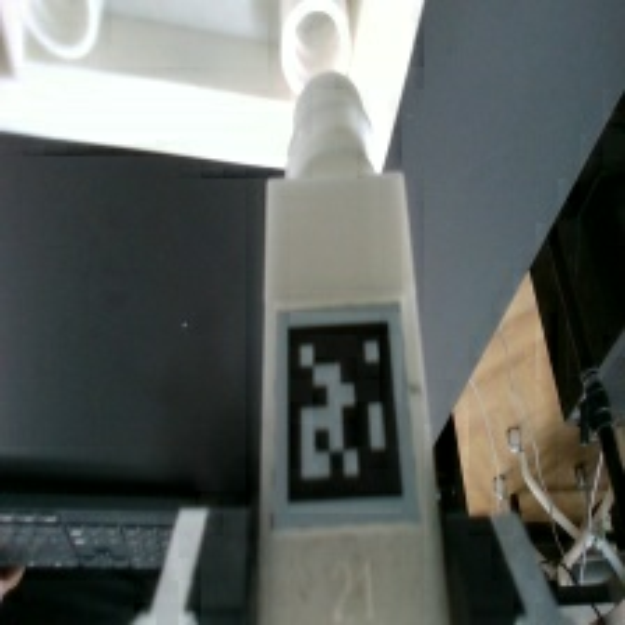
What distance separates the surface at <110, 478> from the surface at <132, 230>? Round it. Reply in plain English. Just about 0.24 m.
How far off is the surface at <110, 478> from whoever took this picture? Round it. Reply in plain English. Roughly 0.48 m.
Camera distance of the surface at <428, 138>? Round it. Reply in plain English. It's about 0.28 m away.
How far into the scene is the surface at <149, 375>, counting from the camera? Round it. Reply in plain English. Estimated at 0.39 m.
